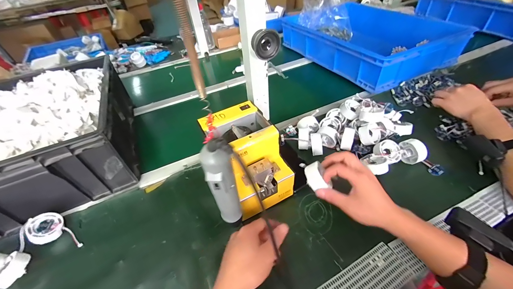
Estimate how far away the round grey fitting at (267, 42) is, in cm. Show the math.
Endpoints: (266, 28), (266, 60)
Physical size ≈ 6.3 cm
Size in pixels = 60 − 28 = 32 px
Focal length ≈ 220 px
Depth = focal length × physical size / size in pixels = 220 × 6.3 / 32 = 43.3 cm
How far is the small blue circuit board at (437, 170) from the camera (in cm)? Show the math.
Endpoints: (427, 170), (444, 170)
Physical size ≈ 3.8 cm
Size in pixels = 444 − 427 = 17 px
Depth = focal length × physical size / size in pixels = 220 × 3.8 / 17 = 49.2 cm
